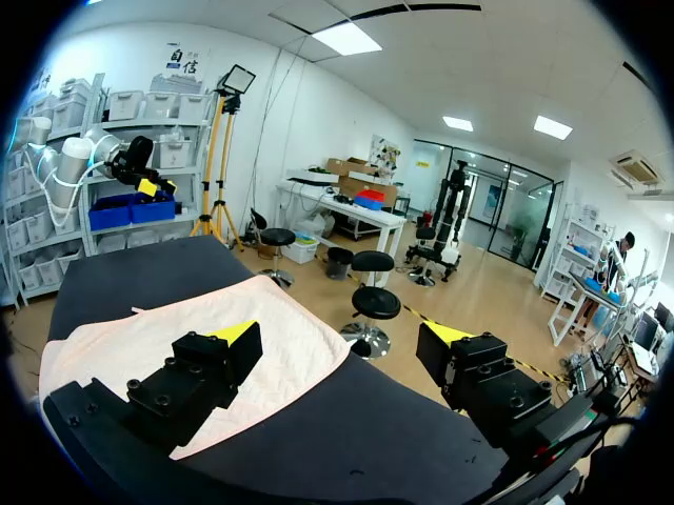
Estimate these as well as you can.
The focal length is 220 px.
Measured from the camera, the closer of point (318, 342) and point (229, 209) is point (318, 342).
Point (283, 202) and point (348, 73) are 1.96 m apart.
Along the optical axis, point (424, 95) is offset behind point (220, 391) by 2.30 m.
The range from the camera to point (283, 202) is 2.57 m.
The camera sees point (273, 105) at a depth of 1.95 m.
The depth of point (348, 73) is 2.25 m.
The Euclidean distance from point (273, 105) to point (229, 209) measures 1.23 m.
